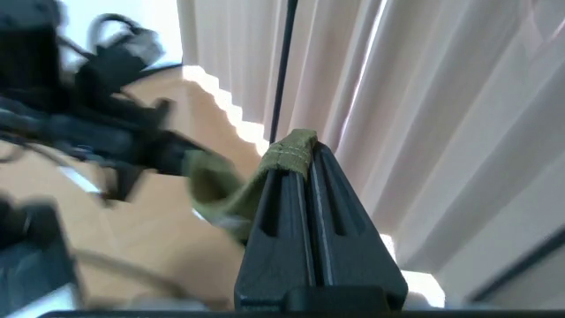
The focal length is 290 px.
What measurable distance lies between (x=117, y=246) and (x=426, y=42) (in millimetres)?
1186

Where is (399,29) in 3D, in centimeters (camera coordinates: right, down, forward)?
(29.7, -32.9, 73.1)

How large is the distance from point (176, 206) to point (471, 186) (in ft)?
3.370

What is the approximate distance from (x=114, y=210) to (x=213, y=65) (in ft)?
3.268

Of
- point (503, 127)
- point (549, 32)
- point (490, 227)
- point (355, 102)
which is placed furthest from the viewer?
point (355, 102)

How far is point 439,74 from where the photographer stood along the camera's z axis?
26.81 inches

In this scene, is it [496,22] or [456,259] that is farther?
[456,259]

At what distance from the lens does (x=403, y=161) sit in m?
0.865

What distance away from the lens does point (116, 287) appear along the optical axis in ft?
3.081

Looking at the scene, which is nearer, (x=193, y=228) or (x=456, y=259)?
(x=456, y=259)

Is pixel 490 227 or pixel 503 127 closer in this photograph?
pixel 503 127

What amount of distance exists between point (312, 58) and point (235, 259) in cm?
76.1

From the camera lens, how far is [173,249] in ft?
3.416

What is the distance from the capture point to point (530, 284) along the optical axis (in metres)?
0.706

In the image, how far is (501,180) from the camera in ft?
2.216

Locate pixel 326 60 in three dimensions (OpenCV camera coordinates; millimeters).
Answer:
(150, -338, 991)

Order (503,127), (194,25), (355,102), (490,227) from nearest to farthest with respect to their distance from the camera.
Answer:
1. (503,127)
2. (490,227)
3. (355,102)
4. (194,25)

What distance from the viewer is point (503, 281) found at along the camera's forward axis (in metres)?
0.558

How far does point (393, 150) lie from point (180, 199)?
0.852 meters

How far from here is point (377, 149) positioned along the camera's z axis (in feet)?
3.178

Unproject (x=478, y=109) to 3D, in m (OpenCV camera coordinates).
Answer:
(0.468, -0.117, 0.686)

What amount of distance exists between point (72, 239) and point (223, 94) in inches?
41.60

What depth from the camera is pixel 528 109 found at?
0.564 meters
